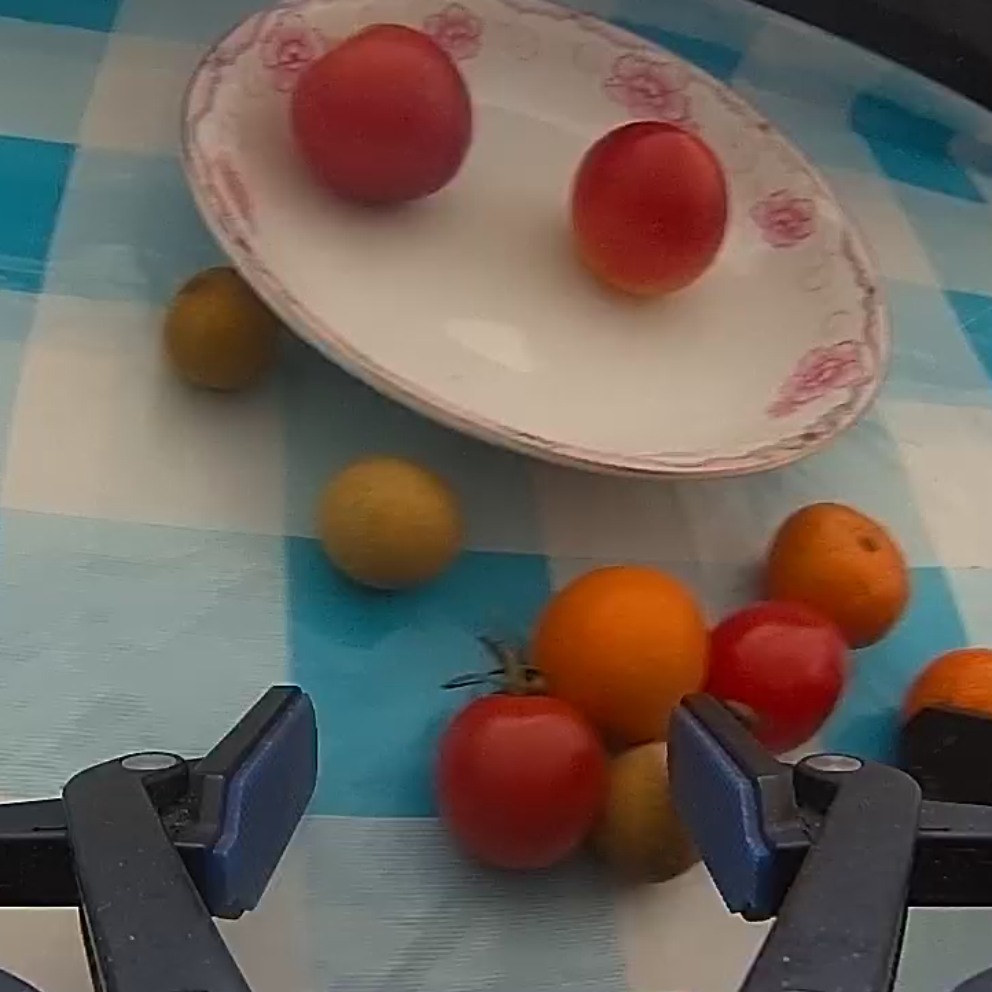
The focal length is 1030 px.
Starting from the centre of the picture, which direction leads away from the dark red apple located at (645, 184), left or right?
Left.

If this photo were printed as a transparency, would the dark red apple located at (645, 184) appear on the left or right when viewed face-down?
Left.

